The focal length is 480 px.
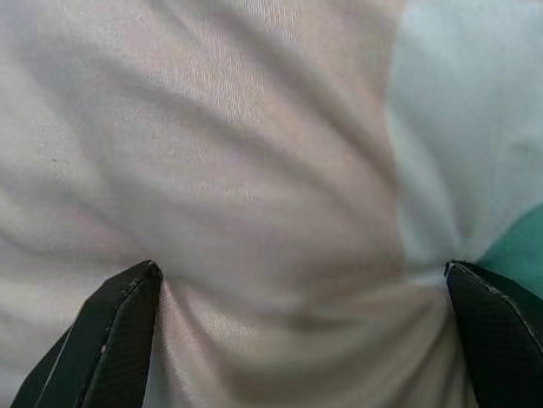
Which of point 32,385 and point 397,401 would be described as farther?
point 397,401

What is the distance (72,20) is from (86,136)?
0.076 feet

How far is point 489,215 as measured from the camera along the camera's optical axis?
0.305ft

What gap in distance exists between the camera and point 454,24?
0.267ft

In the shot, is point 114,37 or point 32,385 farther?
point 114,37

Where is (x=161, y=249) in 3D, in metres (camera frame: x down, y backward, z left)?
(0.009, -0.097, 0.023)

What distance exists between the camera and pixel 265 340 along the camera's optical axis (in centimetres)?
9.4

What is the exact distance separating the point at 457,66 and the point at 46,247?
94 millimetres

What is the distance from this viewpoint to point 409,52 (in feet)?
0.271

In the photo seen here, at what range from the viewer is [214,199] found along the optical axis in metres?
0.089

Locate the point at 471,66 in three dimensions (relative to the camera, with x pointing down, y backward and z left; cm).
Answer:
(-2.4, -8.2, -3.5)

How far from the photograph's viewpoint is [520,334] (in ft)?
0.266

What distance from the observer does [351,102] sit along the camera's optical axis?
3.35 inches

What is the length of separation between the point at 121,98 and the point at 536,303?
8.7 cm

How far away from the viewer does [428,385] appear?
98 mm

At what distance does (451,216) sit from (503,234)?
0.011 metres

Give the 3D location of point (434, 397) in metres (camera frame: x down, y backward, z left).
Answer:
(0.041, -0.097, -0.034)

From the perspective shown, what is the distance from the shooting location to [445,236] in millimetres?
95
